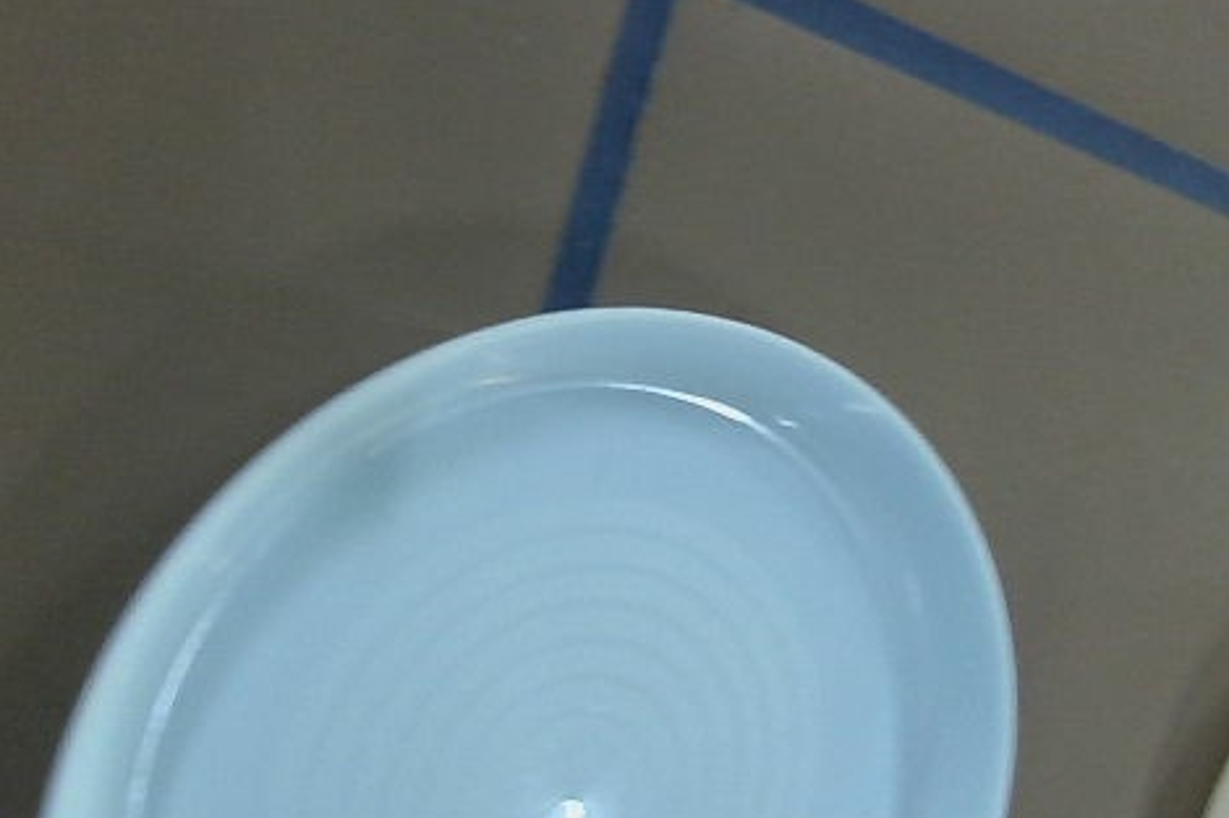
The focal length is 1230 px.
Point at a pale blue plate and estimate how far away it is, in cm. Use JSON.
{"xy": [558, 714], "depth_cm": 22.6}
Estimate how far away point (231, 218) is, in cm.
20.2
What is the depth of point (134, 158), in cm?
19.5
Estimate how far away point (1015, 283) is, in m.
0.270
